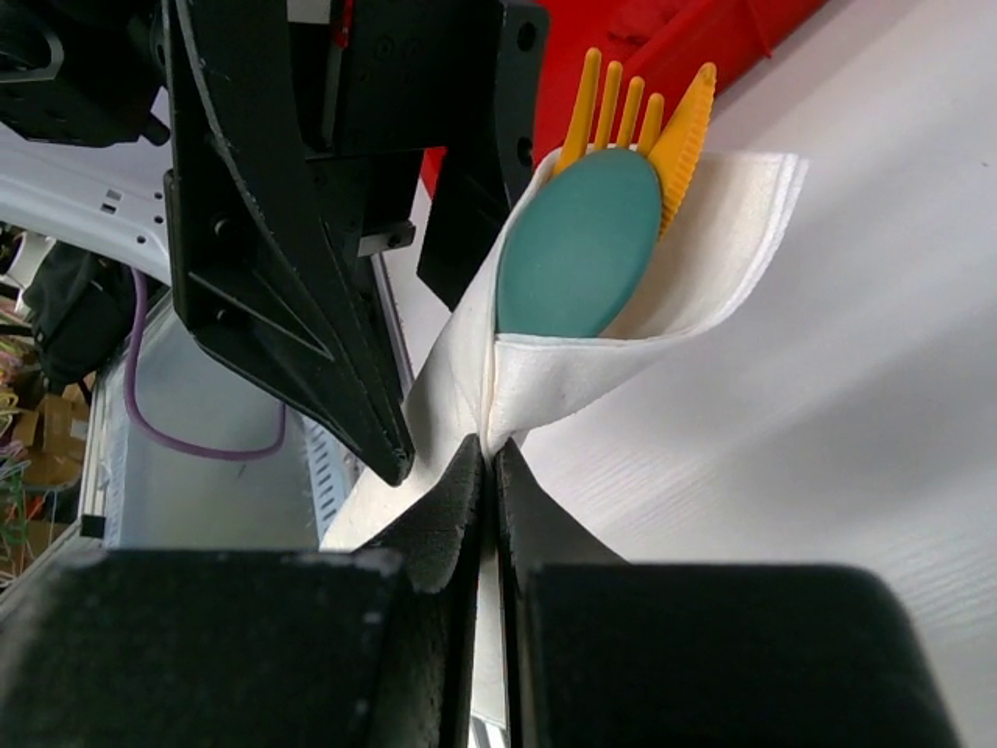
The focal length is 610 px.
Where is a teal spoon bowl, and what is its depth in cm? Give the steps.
Location: (580, 245)
Edge pixels: (554, 336), (607, 150)
Size in the image = √((607 − 554)² + (336 − 150)²) = 193 px
Physical size ≈ 3.8 cm
Depth = focal length × physical size / size in the image = 610 × 3.8 / 193 = 12.0 cm
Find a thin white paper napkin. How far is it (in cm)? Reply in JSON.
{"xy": [489, 385], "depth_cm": 13.0}
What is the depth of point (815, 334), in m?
0.308
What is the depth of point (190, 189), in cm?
15.1
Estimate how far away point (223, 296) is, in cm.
16.5
